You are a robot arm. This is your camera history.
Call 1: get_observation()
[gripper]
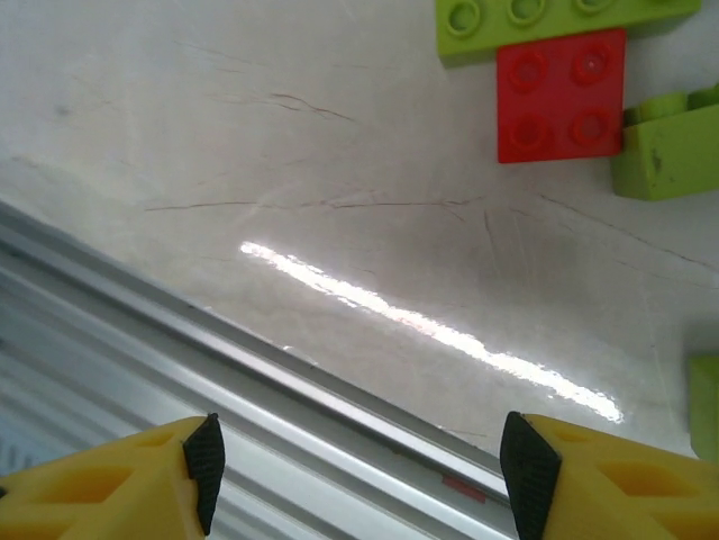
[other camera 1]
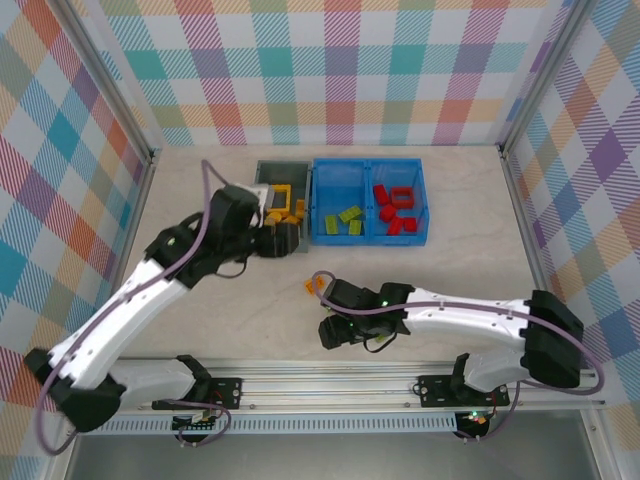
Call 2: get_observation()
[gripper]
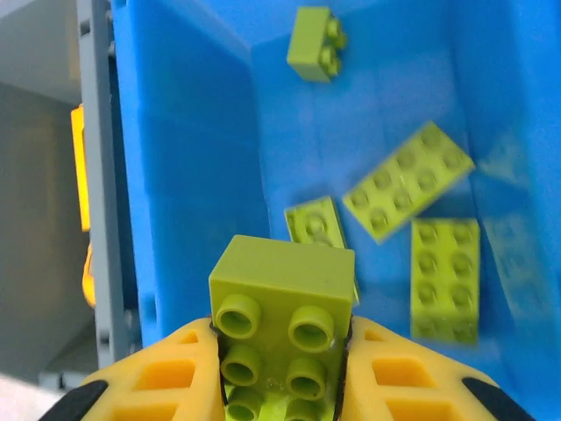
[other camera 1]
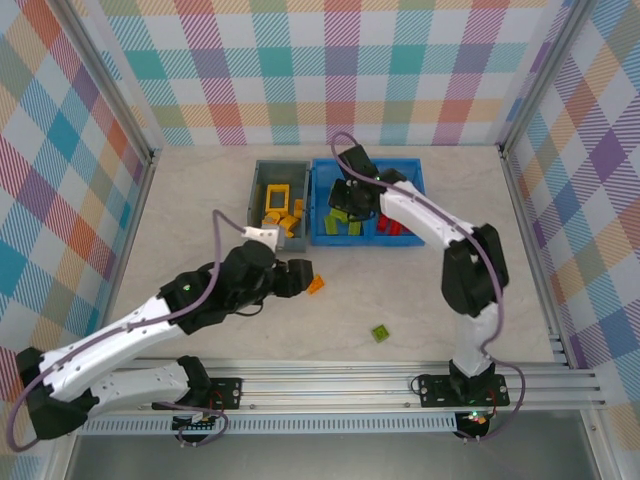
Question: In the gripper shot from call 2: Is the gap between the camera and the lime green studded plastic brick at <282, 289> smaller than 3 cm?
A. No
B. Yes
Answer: A

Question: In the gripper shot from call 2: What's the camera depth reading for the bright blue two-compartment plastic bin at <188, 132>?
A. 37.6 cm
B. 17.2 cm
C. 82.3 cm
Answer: B

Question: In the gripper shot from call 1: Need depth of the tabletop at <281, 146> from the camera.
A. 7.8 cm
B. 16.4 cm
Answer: B

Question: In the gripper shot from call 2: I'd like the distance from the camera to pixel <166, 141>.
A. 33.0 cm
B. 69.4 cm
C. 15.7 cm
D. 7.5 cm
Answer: C

